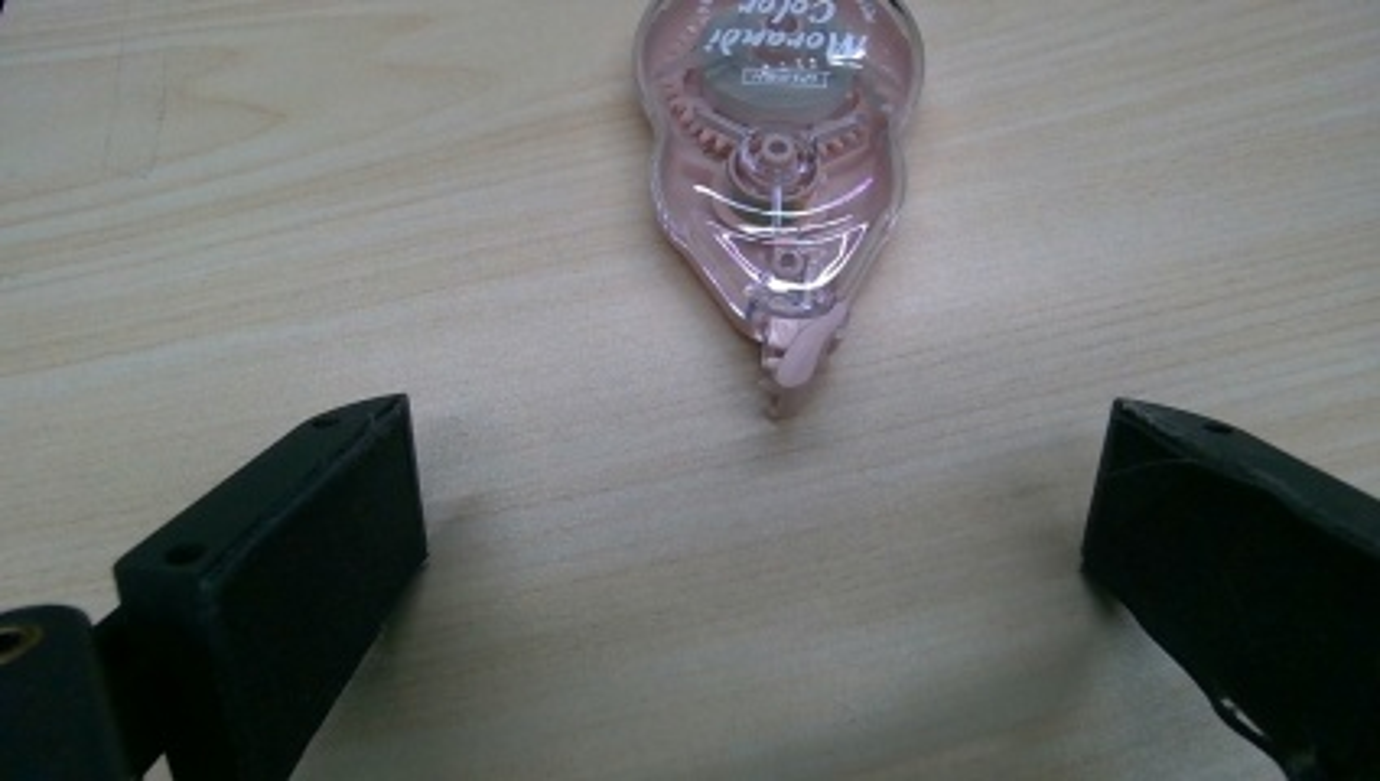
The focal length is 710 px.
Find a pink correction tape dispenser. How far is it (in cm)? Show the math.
Position in the image: (779, 174)
Endpoints: (655, 206), (899, 206)
Size in pixels = 899 - 655 = 244 px
True size ≈ 3.9 cm
Distance = focal length * true size / size in pixels = 710 * 3.9 / 244 = 11.3 cm
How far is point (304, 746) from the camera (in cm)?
6.7
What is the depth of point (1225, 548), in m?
0.068
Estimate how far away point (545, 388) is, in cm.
11.0
